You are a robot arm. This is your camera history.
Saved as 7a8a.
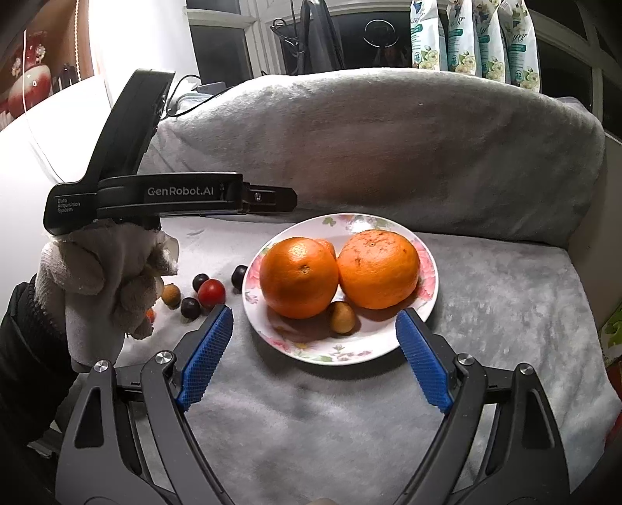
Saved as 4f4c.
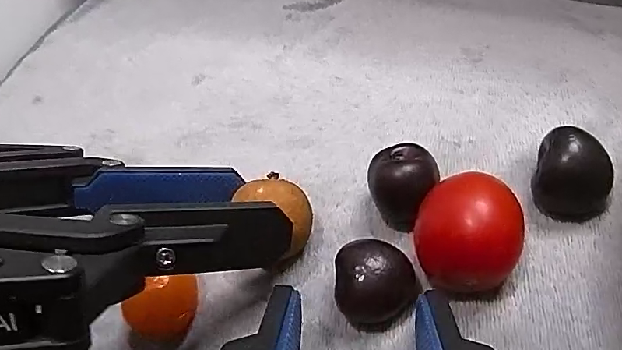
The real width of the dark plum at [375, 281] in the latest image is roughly 2.4cm.
